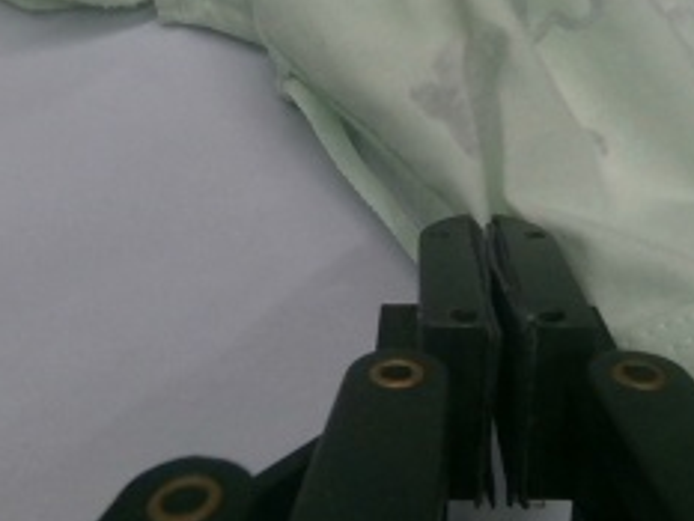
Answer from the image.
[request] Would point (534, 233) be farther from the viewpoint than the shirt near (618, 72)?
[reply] no
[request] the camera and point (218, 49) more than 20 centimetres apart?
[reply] no
